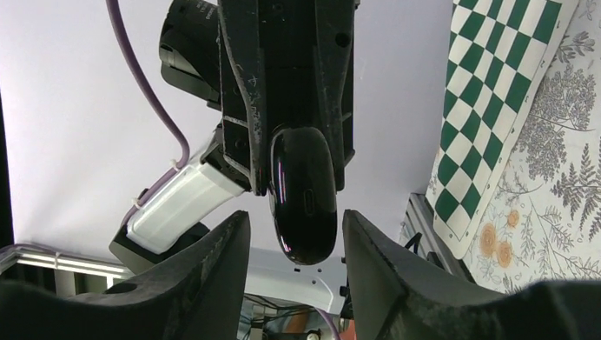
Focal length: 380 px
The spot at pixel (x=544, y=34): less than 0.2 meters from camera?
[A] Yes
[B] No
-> B
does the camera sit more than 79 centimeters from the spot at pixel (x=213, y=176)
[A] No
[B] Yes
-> A
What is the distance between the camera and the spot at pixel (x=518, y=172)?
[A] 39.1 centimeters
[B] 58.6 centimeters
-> A
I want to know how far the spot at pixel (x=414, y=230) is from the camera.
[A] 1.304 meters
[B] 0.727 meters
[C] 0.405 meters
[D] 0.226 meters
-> B
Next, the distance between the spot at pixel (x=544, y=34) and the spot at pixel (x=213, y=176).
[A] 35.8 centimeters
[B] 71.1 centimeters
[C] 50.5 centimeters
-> A
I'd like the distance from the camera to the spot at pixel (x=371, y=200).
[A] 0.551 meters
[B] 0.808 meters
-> B
